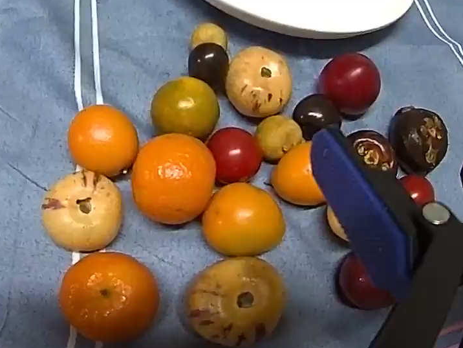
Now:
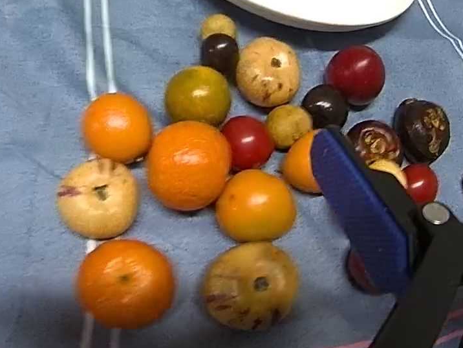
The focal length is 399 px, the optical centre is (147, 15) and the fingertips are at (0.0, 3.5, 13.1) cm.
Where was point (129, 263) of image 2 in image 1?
[112, 277]
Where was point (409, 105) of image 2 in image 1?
[406, 114]
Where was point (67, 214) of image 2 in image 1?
[51, 227]
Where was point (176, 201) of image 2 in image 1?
[161, 214]
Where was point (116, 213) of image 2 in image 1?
[99, 226]
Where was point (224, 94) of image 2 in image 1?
[211, 106]
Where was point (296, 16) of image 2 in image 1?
[289, 24]
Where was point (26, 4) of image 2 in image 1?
[16, 15]
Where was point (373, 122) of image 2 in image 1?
[367, 132]
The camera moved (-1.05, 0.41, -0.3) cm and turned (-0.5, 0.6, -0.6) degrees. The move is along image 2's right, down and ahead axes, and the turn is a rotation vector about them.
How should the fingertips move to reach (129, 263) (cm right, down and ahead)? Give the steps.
Match in image 1: (112, 277)
Lens distortion: too large to triangulate
Depth by eye ≈ 14.7 cm
Right of the camera ≈ -0.7 cm
Down from the camera ≈ 10.6 cm
From the fingertips = (right, down, depth) - fingertips = (-0.7, 10.6, 14.7) - (0.0, 3.5, 13.1) = (-0.7, 7.1, 1.6) cm
Between the fingers? no
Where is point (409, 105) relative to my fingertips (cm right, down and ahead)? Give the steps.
Match in image 1: (406, 114)
Lens distortion: too large to triangulate
Depth by eye ≈ 22.0 cm
Right of the camera ≈ 17.6 cm
Down from the camera ≈ 6.1 cm
From the fingertips = (right, down, depth) - fingertips = (17.6, 6.1, 22.0) - (0.0, 3.5, 13.1) = (17.6, 2.6, 8.9) cm
Between the fingers? no
